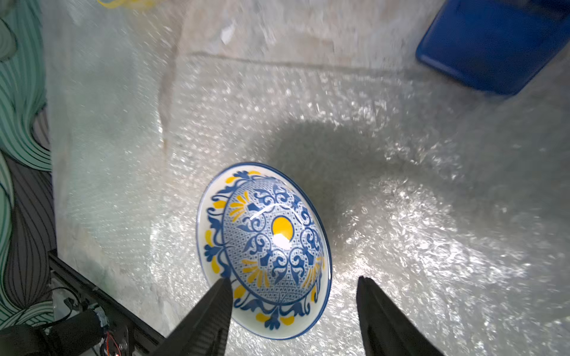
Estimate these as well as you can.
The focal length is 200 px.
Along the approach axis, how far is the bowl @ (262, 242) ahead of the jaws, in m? Approximately 0.076 meters
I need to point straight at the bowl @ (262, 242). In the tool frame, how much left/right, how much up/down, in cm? 2.6 centimeters left, 4.6 centimeters down
